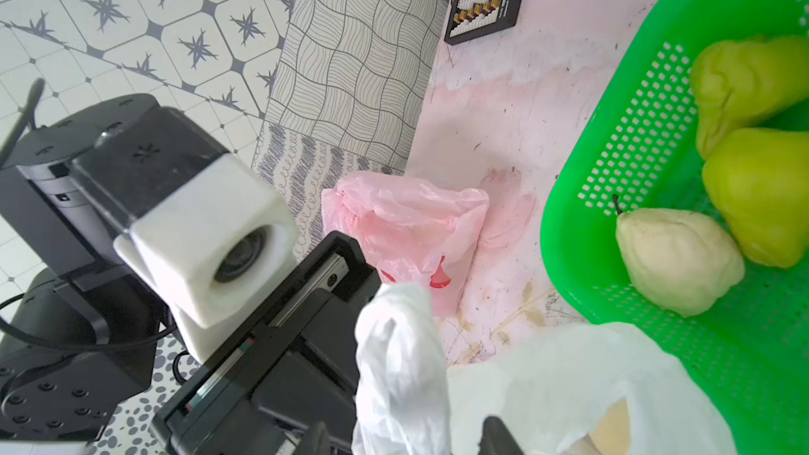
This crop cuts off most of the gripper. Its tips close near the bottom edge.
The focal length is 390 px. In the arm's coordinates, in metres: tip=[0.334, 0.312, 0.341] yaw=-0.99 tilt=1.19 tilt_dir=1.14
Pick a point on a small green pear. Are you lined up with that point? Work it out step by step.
Small green pear: pixel (777, 176)
Where the gripper would land if lowered straight down: (726, 431)
Offset right in the picture ≈ 0.061 m
Offset up in the picture ≈ 0.132 m
Picture right, in the arm's axes = (cos(yaw), sin(yaw)) = (cos(-0.99), sin(-0.99)) = (0.549, -0.836)
Picture up, in the arm's axes = (-sin(yaw), cos(yaw)) = (0.836, 0.549)
Move = offset right × picture right + offset up × picture up = 0.061 × (0.549, -0.836) + 0.132 × (0.836, 0.549) = (0.144, 0.021) m
Goal = tip + move = (0.334, 0.312) + (0.144, 0.021) = (0.478, 0.333) m
Distance to move = √(0.144² + 0.021²) = 0.146 m
Lined up (within 0.02 m)? 0.146 ≥ 0.02, so no
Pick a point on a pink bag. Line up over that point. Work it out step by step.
Pink bag: pixel (413, 222)
Where the gripper would land if lowered straight down: (726, 431)
Offset right in the picture ≈ -0.245 m
Offset up in the picture ≈ 0.205 m
Picture right, in the arm's axes = (cos(yaw), sin(yaw)) = (cos(-0.99), sin(-0.99)) = (0.549, -0.836)
Picture up, in the arm's axes = (-sin(yaw), cos(yaw)) = (0.836, 0.549)
Move = offset right × picture right + offset up × picture up = -0.245 × (0.549, -0.836) + 0.205 × (0.836, 0.549) = (0.037, 0.317) m
Goal = tip + move = (0.334, 0.312) + (0.037, 0.317) = (0.371, 0.629) m
Distance to move = √(0.037² + 0.317²) = 0.319 m
Lined up to begin with (within 0.02 m)? 0.319 ≥ 0.02, so no
